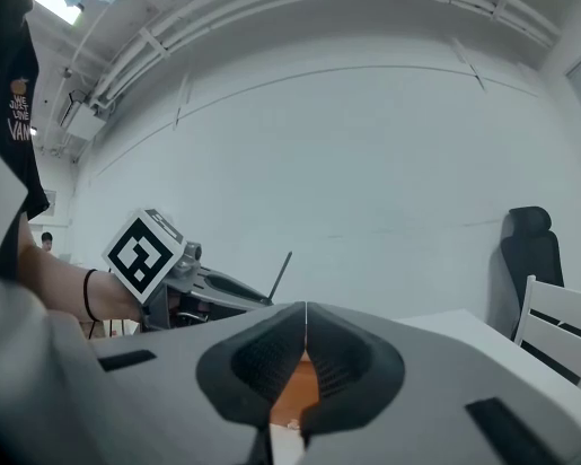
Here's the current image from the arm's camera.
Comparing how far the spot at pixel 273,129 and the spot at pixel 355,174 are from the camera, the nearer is the spot at pixel 355,174.
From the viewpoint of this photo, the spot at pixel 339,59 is 31.5 inches away.
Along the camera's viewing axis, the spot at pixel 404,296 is 28.3 inches out.
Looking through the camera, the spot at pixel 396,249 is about 28.9 inches away.
